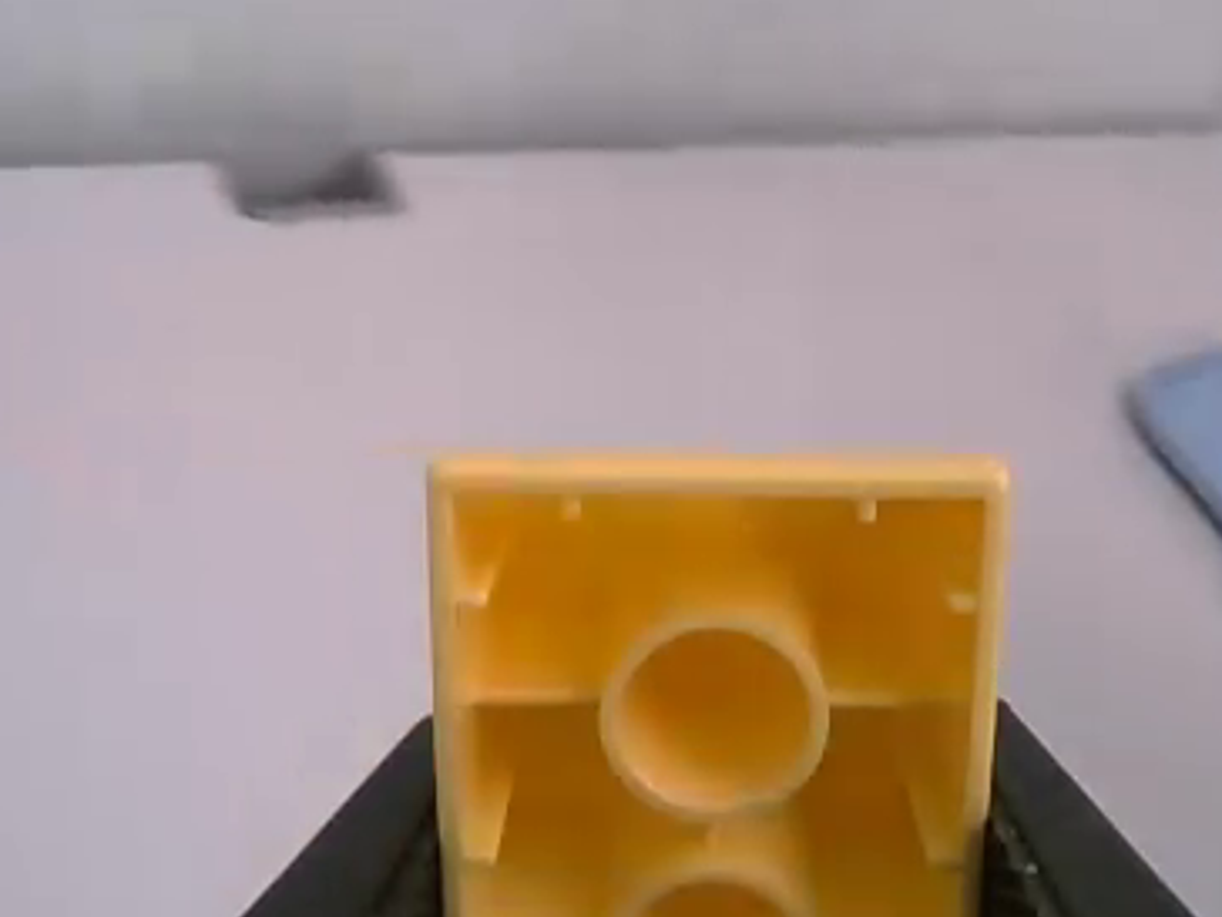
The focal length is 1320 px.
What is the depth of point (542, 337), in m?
0.481
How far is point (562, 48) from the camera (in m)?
0.553
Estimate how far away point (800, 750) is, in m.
0.075
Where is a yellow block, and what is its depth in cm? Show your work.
Position in the image: (716, 784)
Opposite edges: (441, 777), (988, 777)
Apparent size = 988 - 441 = 547 px
Actual size: about 3.2 cm
Depth = focal length * actual size / apparent size = 1320 * 3.2 / 547 = 7.7 cm
